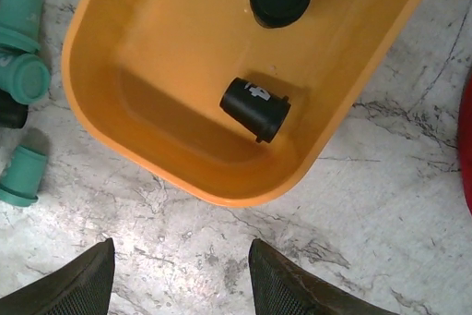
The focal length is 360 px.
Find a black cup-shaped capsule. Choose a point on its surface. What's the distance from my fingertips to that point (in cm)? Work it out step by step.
Where the fingertips would meet: pixel (173, 252), depth ≈ 14.9 cm
Black cup-shaped capsule: pixel (253, 106), depth ≈ 24.3 cm
Forward = object depth − fingertip depth = 24.3 − 14.9 = 9.4 cm
Right of the fingertips ≈ 5.1 cm
Down from the fingertips ≈ -8.6 cm
Total distance = √(forward² + right² + down²) = √(9.4² + 5.1² + (-8.6)²) = 13.7 cm
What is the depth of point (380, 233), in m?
0.28
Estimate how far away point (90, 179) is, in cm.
30.0
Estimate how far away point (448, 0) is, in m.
0.24
